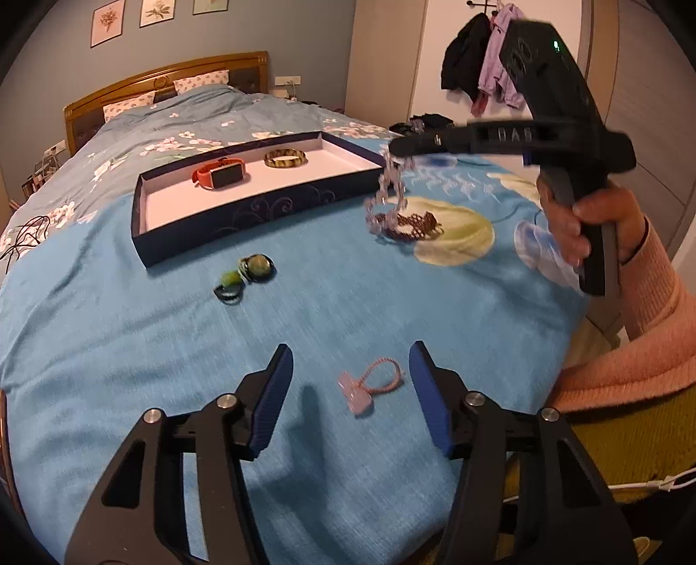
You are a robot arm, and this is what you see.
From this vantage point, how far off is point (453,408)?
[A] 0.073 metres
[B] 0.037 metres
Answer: [A] 0.073 metres
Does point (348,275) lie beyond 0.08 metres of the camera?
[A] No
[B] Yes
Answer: [B] Yes
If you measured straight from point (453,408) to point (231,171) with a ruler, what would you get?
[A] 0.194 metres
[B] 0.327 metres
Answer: [B] 0.327 metres
